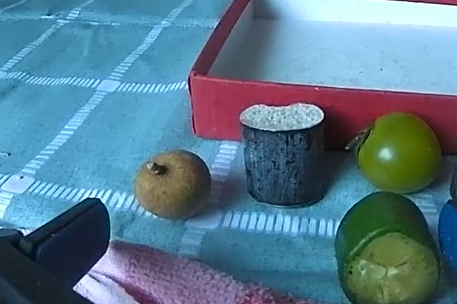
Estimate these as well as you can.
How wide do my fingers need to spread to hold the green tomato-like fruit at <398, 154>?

0.034 m

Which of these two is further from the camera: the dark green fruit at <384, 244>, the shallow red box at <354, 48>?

The shallow red box

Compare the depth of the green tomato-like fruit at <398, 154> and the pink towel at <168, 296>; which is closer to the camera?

The pink towel

